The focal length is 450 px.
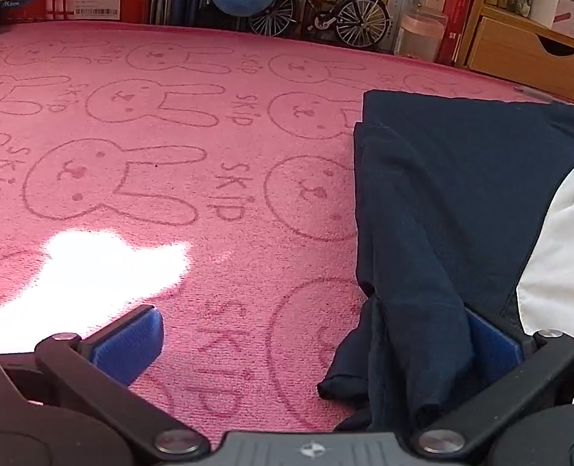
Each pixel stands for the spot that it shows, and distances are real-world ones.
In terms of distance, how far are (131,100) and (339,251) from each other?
0.197 m

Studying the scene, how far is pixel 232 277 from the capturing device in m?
0.195

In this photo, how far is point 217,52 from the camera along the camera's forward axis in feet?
1.320

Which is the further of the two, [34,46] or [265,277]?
[34,46]

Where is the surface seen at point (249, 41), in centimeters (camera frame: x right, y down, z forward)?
(-4.1, -19.9, 43.7)

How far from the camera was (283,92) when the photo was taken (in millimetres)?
352

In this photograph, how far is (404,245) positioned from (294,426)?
75mm

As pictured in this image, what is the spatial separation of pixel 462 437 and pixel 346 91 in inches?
13.80

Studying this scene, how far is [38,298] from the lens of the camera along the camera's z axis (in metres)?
0.167

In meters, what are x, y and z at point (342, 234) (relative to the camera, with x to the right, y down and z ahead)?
(0.028, 0.001, 0.228)

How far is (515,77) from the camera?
0.485 meters

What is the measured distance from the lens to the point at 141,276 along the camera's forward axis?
187mm

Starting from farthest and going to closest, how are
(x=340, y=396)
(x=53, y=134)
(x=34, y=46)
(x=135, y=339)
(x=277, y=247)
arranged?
(x=34, y=46) > (x=53, y=134) > (x=277, y=247) > (x=340, y=396) > (x=135, y=339)

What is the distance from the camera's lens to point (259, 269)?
20.1 centimetres

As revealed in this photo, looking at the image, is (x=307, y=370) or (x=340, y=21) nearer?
(x=307, y=370)

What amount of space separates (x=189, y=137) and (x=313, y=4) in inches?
11.38

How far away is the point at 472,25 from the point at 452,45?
1.40 inches

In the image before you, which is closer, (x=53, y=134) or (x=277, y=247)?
(x=277, y=247)

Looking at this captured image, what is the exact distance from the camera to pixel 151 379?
5.95 inches

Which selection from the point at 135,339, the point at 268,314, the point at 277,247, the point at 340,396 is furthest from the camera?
the point at 277,247

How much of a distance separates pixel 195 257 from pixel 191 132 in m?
0.113

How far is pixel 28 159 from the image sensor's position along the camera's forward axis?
235mm

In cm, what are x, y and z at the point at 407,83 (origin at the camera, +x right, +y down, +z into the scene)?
(12.2, -15.1, 42.7)
